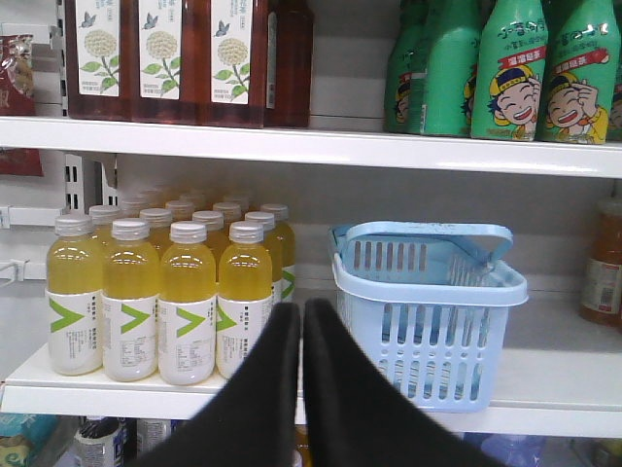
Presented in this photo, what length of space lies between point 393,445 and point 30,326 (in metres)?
0.983

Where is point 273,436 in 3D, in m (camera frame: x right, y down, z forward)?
(-0.003, 0.030, 0.064)

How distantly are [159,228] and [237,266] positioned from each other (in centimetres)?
12.0

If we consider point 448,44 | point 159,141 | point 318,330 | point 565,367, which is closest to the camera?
point 318,330

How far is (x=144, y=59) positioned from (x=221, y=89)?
0.083 metres

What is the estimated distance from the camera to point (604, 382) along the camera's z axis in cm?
60.2

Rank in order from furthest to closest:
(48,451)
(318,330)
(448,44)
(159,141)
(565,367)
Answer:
(48,451), (565,367), (448,44), (159,141), (318,330)

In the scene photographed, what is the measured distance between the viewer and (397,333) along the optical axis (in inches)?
19.36

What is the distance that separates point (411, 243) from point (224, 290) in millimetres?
306

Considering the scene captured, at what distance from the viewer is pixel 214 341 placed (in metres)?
0.560

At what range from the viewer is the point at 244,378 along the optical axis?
0.081 meters

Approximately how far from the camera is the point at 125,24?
0.506 m

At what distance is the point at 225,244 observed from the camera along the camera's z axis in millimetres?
568

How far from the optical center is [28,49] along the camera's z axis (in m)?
0.737

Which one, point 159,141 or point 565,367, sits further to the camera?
point 565,367

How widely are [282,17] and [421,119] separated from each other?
0.281 metres

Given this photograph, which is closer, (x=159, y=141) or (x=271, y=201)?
(x=159, y=141)

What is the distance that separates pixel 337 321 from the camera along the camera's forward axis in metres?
0.102

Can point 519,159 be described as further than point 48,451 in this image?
No

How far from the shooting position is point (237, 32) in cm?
51.0

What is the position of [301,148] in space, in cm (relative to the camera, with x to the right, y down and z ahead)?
(0.3, -6.6, 48.4)

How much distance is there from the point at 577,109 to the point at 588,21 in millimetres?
91

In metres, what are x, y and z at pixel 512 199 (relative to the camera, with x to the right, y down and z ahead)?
(0.377, -0.025, 0.851)
